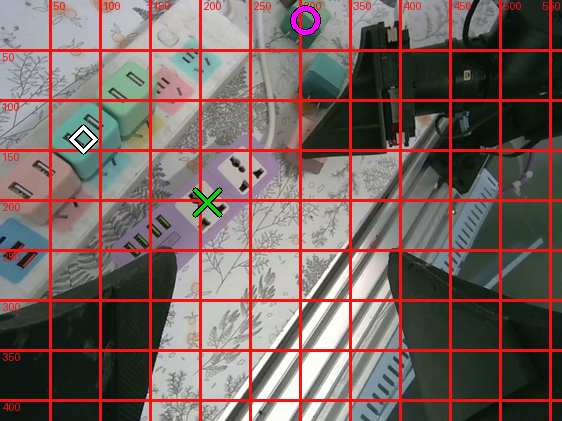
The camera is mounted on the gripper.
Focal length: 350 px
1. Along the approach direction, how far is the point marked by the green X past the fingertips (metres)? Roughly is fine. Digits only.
0.11
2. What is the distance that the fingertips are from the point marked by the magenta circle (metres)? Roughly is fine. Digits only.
0.32
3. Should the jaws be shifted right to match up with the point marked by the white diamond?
nope
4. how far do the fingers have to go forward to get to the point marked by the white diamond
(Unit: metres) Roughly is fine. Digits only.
0.09
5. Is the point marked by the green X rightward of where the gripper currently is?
nope
